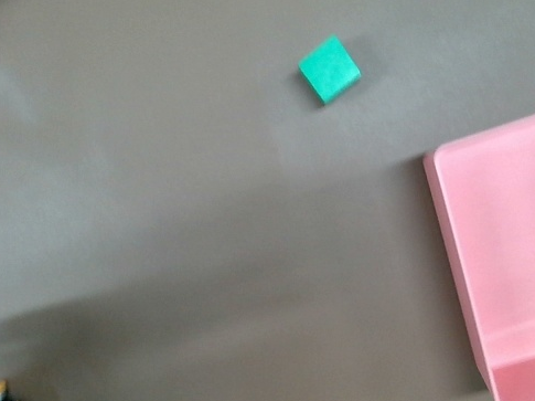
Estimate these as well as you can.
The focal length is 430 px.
Question: Give me the width of the green cube @ column 328, row 67, please. Report lengths in cm. Round it. Say it as you would aloud.
Answer: Five centimetres.

